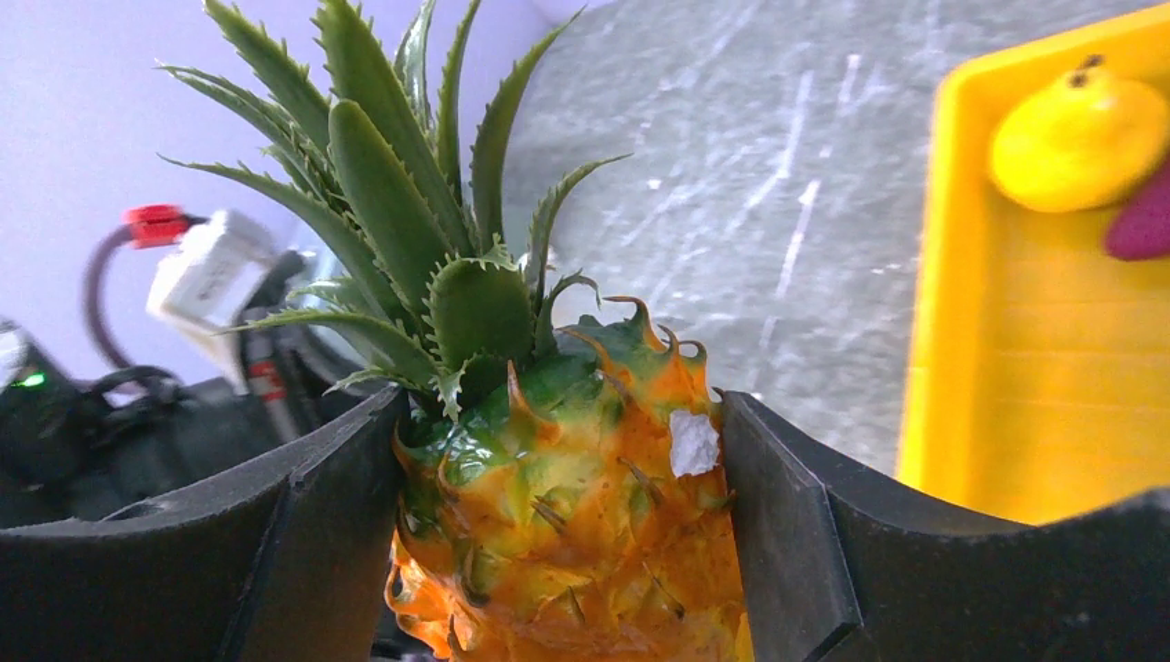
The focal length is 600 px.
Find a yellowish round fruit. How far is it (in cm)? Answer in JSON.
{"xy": [1076, 138], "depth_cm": 28.5}
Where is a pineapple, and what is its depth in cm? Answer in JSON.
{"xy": [566, 483], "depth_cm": 11.3}
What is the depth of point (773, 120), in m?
0.52
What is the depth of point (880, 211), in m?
0.42
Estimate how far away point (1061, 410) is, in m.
0.31
